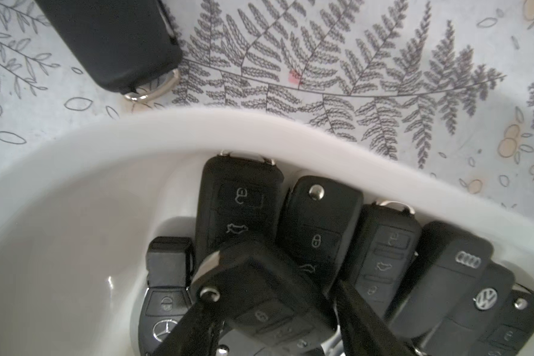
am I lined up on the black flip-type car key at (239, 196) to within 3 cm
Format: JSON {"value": false}
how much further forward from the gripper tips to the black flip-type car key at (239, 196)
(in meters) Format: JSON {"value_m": 0.005}
